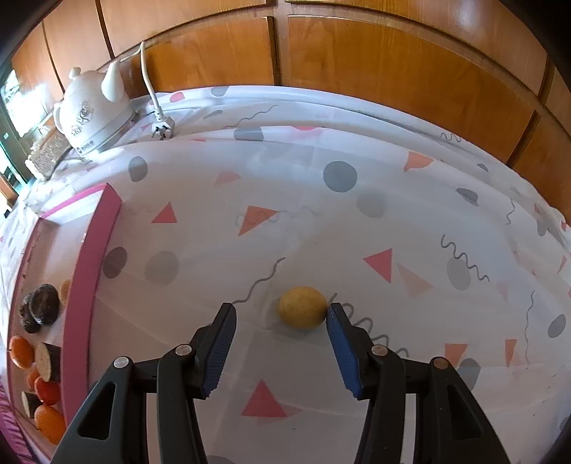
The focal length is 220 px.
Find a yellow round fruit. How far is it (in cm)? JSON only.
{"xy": [302, 307], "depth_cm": 12.2}
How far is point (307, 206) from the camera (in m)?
0.175
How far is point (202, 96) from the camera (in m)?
0.271
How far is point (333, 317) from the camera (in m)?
0.106
